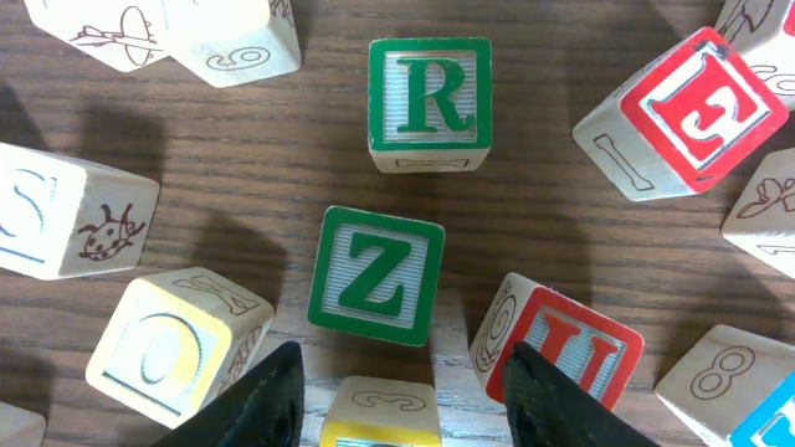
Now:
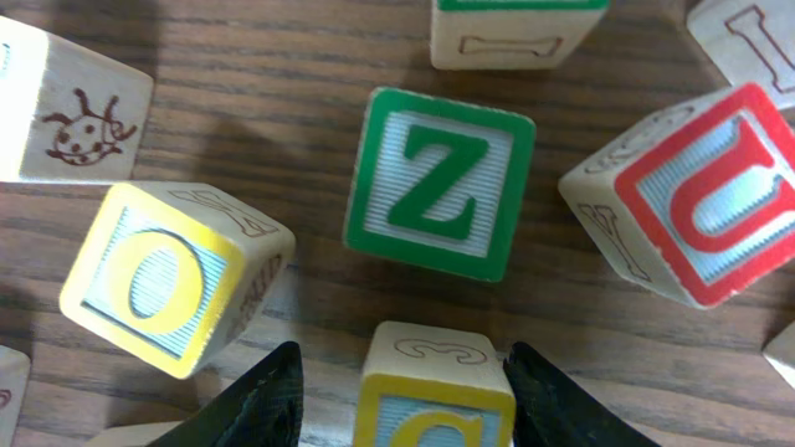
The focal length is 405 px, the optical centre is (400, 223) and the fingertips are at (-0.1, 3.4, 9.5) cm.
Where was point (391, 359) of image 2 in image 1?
[348, 409]
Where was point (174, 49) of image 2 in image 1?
[176, 160]
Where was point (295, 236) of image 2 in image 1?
[273, 307]
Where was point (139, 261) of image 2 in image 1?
[149, 339]
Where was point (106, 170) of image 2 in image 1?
[120, 260]
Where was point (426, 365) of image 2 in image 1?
[375, 413]
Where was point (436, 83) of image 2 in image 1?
[384, 183]
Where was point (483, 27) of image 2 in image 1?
[408, 156]
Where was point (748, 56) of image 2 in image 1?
[613, 164]
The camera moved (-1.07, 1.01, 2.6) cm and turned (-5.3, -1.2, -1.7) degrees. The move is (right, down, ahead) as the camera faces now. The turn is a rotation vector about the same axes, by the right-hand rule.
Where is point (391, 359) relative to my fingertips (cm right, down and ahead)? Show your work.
Same point in image 1: (348, 409)
Lens distortion: small
With the camera's turn undone = (348, 409) rotated by (5.3, 1.2, 1.7) degrees = (354, 364)
Parallax in x = 354 - 391 = -37 px
Pixels from centre = 354 - 400 = -46 px
Depth = (focal length * move right - pixels from centre * move ahead) / parallax = (405 * (-1.07) - (-46) * 2.6) / (-37) = (-433.35 - (-119.6)) / (-37) = -313.75 / (-37) = 8.5 cm
Right of the camera = (x - centre x) * depth / focal length = (391 - 400) * 8.5 / 405 = -0.2 cm
Down from the camera = (y - centre y) * depth / focal length = (359 - 223) * 8.5 / 405 = 2.9 cm
Offset = (right, down, depth) - fingertips = (-0.2, 2.9, 8.5) - (-0.1, 3.4, 9.5) = (-0.1, -0.5, -1.0) cm
Between the fingers? yes
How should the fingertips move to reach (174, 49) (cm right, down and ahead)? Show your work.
Same point in image 1: (176, 160)
Lens distortion: small
With the camera's turn undone = (176, 160) rotated by (5.3, 1.2, 1.7) degrees = (185, 115)
Parallax in y = 115 - 49 = 66 px
Pixels from centre = 115 - 223 = -108 px
Depth = (focal length * move down - pixels from centre * move ahead) / parallax = (405 * 1.01 - (-108) * 2.6) / 66 = (409.05 - (-280.8)) / 66 = 689.85 / 66 = 10.5 cm
Right of the camera = (x - centre x) * depth / focal length = (174 - 400) * 10.5 / 405 = -5.9 cm
Down from the camera = (y - centre y) * depth / focal length = (49 - 223) * 10.5 / 405 = -4.5 cm
Offset = (right, down, depth) - fingertips = (-5.9, -4.5, 10.5) - (-0.1, 3.4, 9.5) = (-5.8, -7.9, 1.0) cm
Between the fingers? no
